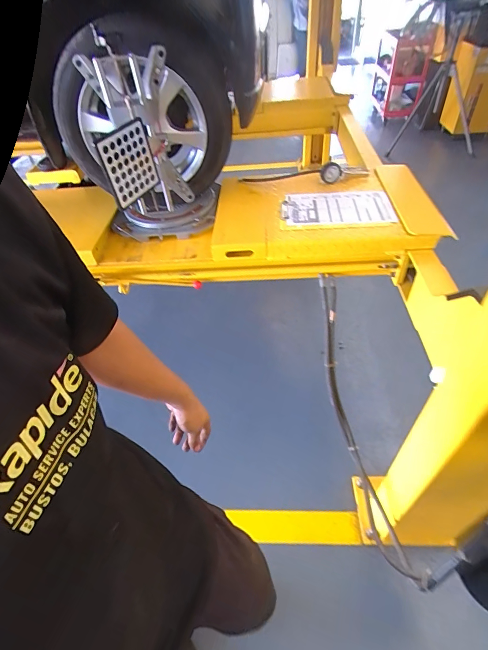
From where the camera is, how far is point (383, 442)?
55.30 inches

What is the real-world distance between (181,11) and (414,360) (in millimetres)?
1476

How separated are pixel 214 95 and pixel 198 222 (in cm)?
36.6

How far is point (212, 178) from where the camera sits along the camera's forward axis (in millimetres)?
1255

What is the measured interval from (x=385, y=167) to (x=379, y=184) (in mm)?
165

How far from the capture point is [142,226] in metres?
1.190

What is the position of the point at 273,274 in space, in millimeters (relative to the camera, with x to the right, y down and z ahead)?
(95, -162, 1130)

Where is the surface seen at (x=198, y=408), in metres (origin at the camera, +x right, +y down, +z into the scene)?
(-0.084, 0.153, 0.648)

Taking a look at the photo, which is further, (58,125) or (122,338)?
(58,125)

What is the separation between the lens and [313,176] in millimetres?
1227

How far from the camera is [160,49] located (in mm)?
878

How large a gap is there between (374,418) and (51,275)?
1.478 meters

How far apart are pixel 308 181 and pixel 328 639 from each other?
151.8 cm

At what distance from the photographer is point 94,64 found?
0.869m

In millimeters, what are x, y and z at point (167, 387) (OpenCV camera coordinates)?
(-131, 107, 600)

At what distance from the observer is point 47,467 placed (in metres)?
0.215

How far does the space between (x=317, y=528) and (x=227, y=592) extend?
2.516ft

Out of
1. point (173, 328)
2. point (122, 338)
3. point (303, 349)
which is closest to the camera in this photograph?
point (122, 338)

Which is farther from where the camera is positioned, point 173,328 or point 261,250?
point 173,328

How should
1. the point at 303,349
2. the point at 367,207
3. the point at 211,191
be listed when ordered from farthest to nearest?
the point at 303,349 > the point at 211,191 > the point at 367,207

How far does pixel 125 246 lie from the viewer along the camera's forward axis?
1.166 meters

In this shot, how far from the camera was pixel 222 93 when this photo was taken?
104.4 centimetres
